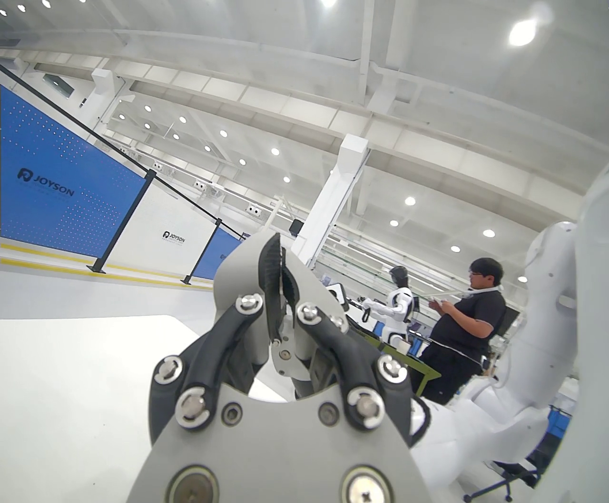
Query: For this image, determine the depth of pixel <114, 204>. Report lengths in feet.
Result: 6.9
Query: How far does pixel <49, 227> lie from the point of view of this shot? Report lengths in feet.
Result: 5.6
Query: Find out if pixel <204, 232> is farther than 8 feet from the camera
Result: yes
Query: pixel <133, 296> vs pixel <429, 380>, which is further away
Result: pixel <133, 296>
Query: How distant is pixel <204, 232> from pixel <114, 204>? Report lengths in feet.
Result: 4.7
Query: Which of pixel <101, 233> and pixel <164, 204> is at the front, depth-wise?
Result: pixel <101, 233>
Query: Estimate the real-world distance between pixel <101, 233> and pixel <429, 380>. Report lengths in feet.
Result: 10.5
